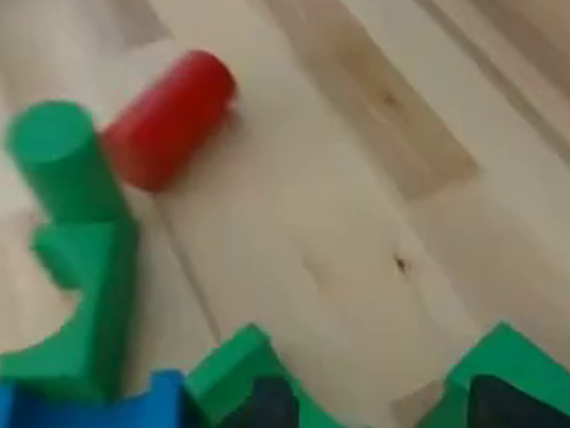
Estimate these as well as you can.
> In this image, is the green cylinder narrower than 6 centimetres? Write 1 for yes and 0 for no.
1
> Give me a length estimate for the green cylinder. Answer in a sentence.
I'd say 4.1 centimetres.
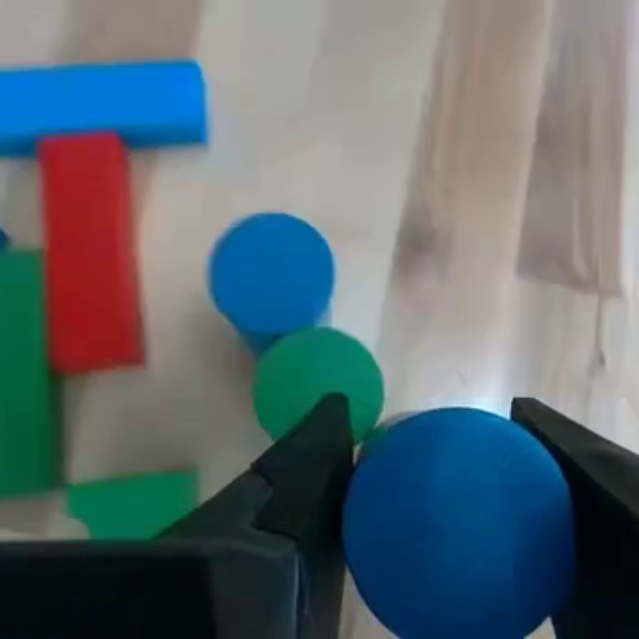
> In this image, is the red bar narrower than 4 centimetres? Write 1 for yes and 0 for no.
1
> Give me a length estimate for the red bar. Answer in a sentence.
I'd say 7.7 centimetres.
